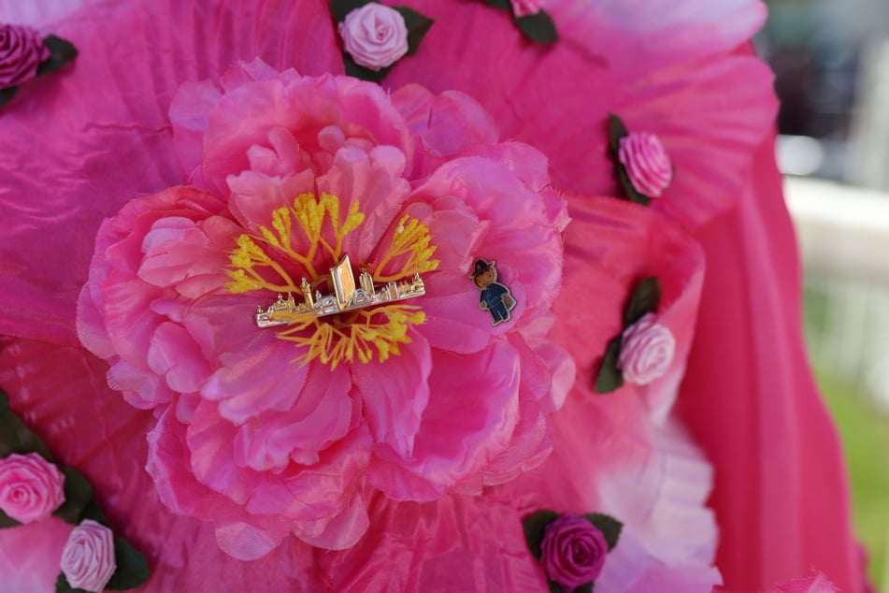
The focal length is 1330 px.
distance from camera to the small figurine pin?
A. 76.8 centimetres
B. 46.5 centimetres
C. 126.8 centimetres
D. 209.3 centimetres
B. 46.5 centimetres
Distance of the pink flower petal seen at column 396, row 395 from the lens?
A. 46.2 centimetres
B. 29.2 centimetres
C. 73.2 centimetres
A. 46.2 centimetres
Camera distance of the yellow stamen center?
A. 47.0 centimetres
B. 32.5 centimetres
A. 47.0 centimetres
